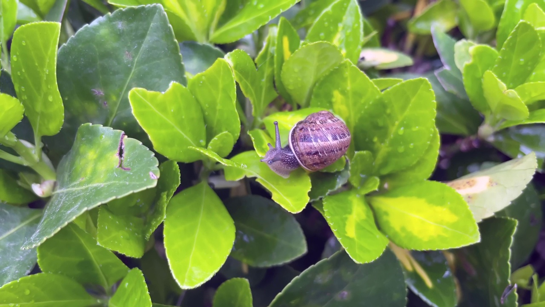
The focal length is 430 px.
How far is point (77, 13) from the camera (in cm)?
25.0
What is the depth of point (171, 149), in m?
0.170
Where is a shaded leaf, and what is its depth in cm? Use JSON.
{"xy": [95, 176], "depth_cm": 15.7}
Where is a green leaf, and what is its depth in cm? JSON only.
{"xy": [115, 70], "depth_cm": 18.1}
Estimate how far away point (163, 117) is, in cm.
16.7
